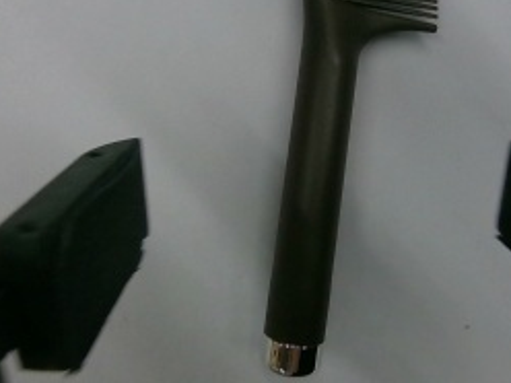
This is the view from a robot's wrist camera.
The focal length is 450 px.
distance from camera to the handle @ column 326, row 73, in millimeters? 139 mm
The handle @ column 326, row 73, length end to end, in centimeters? 9.3 cm
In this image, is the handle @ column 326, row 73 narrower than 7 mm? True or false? False
